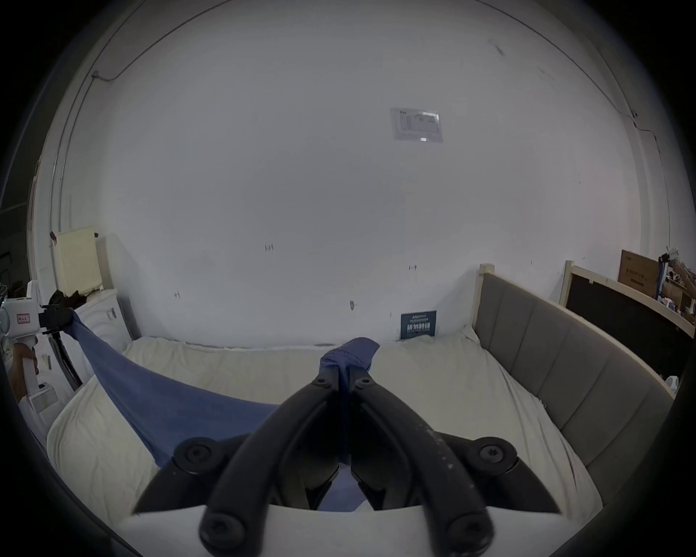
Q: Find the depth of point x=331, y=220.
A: Roughly 32.1 inches
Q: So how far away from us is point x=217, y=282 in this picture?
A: Roughly 34.8 inches
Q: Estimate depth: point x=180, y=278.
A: Roughly 34.6 inches
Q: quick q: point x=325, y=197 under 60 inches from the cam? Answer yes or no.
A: Yes
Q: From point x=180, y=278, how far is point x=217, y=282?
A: Roughly 10.5 inches
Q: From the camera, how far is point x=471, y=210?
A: Roughly 31.3 inches
